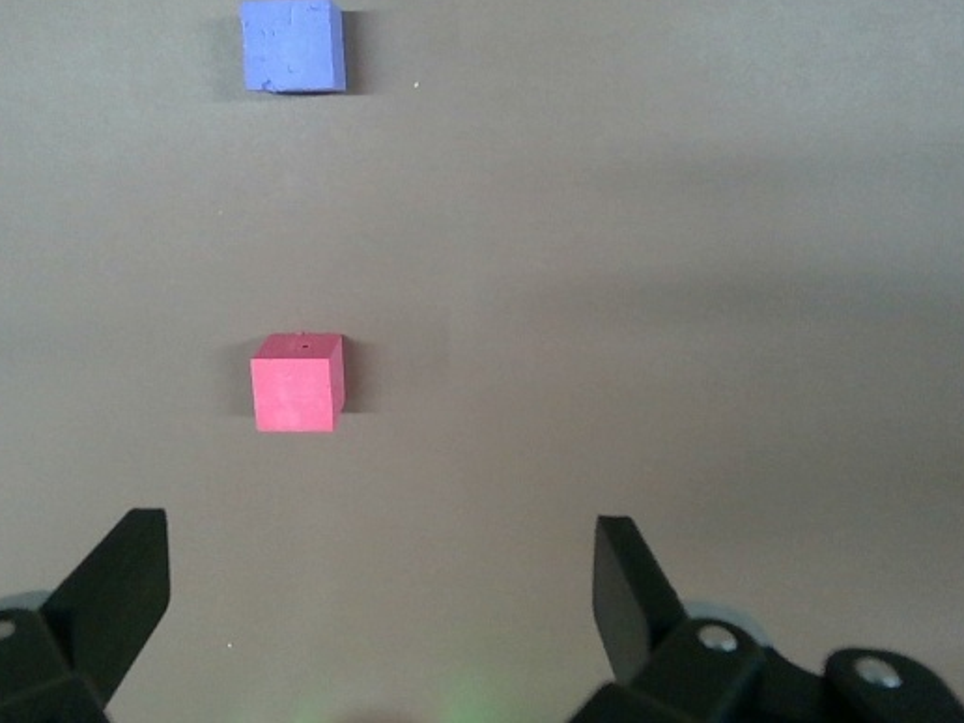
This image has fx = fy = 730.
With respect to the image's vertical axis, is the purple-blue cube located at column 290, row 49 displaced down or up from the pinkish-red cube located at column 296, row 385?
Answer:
up
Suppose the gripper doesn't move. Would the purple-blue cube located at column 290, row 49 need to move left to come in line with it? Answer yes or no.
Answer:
no
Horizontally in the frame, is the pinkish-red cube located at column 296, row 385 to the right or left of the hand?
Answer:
left
